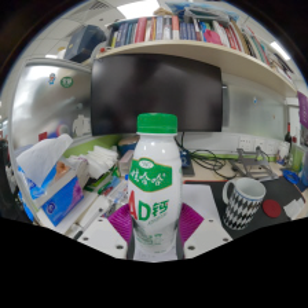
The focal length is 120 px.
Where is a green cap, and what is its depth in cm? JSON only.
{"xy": [158, 124], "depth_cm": 8.8}
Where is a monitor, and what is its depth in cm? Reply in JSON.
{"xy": [158, 92], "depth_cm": 40.8}
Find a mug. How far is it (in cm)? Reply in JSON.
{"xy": [243, 201], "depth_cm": 15.8}
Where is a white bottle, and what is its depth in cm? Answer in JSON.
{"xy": [153, 189], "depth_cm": 8.9}
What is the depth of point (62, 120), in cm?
27.8
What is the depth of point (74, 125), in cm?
33.5
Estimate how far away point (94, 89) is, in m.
0.363
